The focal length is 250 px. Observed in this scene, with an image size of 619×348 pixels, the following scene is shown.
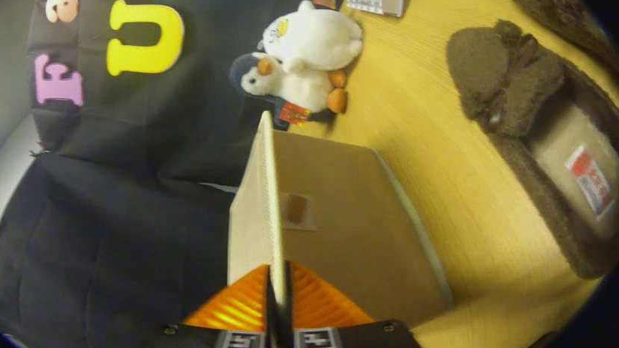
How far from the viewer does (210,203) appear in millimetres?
909

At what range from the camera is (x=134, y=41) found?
21.62 inches

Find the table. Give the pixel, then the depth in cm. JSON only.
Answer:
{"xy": [440, 175], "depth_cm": 24.8}

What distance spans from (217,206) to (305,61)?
0.727m

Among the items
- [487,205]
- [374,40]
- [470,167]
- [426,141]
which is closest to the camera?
[487,205]

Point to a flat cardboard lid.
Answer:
[253, 220]

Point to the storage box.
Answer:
[365, 235]

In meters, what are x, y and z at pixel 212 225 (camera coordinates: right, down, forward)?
(-0.354, 0.222, 0.844)

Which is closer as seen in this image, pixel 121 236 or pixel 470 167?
pixel 470 167

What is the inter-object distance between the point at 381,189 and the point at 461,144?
4.27 inches

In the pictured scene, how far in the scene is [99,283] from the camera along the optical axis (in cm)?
50.1

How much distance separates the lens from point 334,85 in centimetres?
45.2

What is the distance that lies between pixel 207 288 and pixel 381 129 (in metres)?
0.736

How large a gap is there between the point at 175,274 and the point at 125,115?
70.4 cm

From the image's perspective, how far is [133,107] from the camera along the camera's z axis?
717mm

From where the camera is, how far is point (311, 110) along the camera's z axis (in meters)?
0.453

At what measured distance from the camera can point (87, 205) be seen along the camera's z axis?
0.669m

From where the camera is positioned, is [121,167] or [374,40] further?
[121,167]

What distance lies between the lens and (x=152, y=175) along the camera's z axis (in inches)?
36.90

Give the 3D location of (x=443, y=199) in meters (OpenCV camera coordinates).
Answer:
(0.145, 0.031, 0.238)
